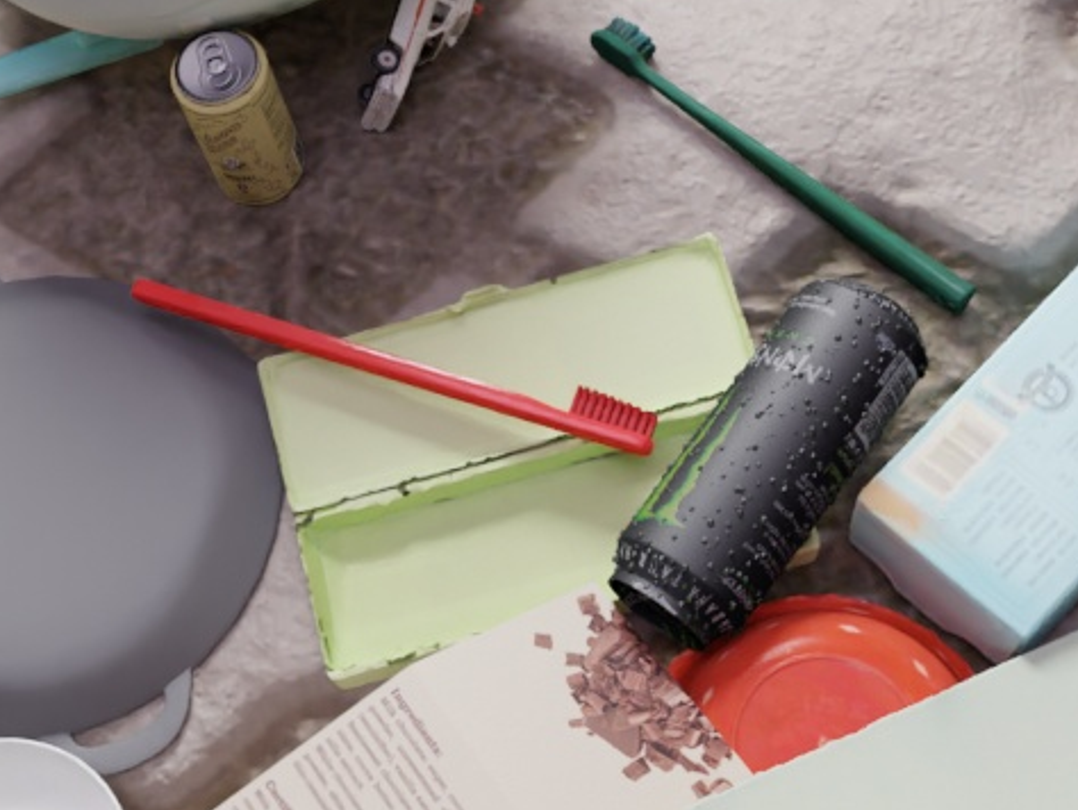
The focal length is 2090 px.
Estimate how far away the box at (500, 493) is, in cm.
78.3
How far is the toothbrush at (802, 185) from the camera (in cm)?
82.4
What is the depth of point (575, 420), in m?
0.783
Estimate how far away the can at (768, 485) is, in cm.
73.0
